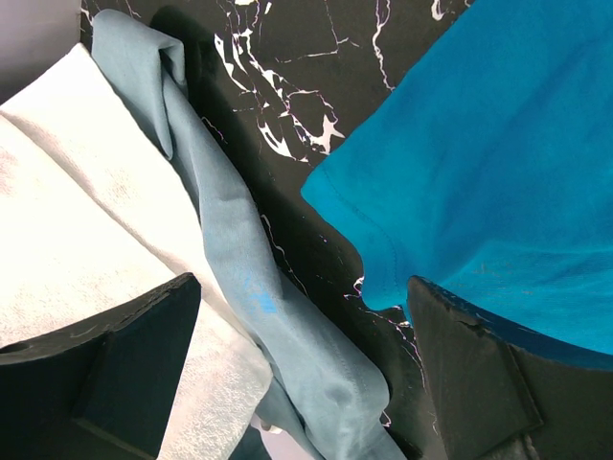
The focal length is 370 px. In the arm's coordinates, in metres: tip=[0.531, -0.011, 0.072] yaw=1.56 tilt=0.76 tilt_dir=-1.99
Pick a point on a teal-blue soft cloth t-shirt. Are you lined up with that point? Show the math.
Teal-blue soft cloth t-shirt: pixel (473, 187)
Where the gripper would land if it went straight down: (375, 228)
Offset right in the image ≈ 0.039 m
Offset up in the image ≈ 0.035 m
Image right, in the arm's axes = (cos(yaw), sin(yaw)) = (cos(1.56), sin(1.56)) = (0.011, 1.000)
Image up, in the arm's axes = (-sin(yaw), cos(yaw)) = (-1.000, 0.011)
Move = offset right · image right + offset up · image up = 0.039 · (0.011, 1.000) + 0.035 · (-1.000, 0.011) = (-0.035, 0.039) m
New position = tip + move = (0.531, -0.011) + (-0.035, 0.039) = (0.496, 0.028) m
Length of the move = √((-0.035)² + 0.039²) = 0.052 m
Lined up (within 0.02 m)? 0.052 ≥ 0.02, so no
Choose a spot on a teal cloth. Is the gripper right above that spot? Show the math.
Teal cloth: pixel (327, 397)
Where the gripper would land if it went straight down: (375, 228)
Offset right in the image ≈ -0.012 m
Offset up in the image ≈ -0.135 m
Image right, in the arm's axes = (cos(yaw), sin(yaw)) = (cos(1.56), sin(1.56)) = (0.011, 1.000)
Image up, in the arm's axes = (-sin(yaw), cos(yaw)) = (-1.000, 0.011)
Move = offset right · image right + offset up · image up = -0.012 · (0.011, 1.000) + (-0.135) · (-1.000, 0.011) = (0.135, -0.013) m
New position = tip + move = (0.531, -0.011) + (0.135, -0.013) = (0.666, -0.024) m
Length of the move = √(0.135² + (-0.013)²) = 0.136 m
Lined up (within 0.02 m)? 0.136 ≥ 0.02, so no
